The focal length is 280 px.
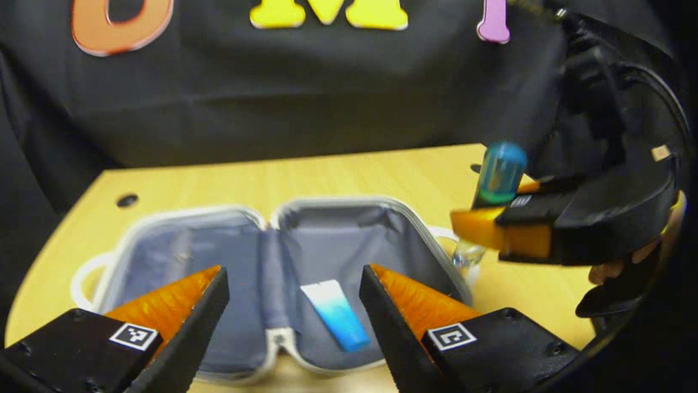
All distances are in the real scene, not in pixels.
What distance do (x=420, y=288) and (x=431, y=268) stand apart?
0.213 metres

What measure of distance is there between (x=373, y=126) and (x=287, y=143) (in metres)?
0.205

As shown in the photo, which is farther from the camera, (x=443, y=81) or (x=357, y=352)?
(x=443, y=81)

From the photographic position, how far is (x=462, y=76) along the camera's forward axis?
58.5 centimetres

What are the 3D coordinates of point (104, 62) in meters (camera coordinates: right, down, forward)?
(-0.495, -0.298, 0.310)

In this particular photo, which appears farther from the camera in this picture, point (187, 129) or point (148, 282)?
point (187, 129)

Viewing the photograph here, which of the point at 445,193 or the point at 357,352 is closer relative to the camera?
the point at 357,352

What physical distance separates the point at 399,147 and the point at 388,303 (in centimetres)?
59.6

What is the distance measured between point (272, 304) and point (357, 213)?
20.2 centimetres

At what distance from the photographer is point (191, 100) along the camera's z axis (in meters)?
0.441

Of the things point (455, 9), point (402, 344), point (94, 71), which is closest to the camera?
point (402, 344)

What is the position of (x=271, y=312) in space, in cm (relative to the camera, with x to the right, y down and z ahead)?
(-7.0, 13.5, 24.0)

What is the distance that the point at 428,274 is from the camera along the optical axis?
1.054 ft

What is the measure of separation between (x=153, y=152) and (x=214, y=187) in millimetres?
189

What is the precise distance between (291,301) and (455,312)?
0.687 ft

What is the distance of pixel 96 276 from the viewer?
246mm

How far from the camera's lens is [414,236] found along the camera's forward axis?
1.214ft

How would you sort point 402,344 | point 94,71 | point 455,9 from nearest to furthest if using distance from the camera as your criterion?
point 402,344
point 94,71
point 455,9

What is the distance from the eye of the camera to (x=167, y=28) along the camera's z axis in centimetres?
32.9

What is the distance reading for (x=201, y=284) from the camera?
0.114 meters

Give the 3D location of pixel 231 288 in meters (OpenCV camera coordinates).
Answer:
(-0.125, 0.122, 0.266)

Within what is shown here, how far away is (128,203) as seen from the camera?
1.315 ft

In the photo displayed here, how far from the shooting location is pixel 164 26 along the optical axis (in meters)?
0.324
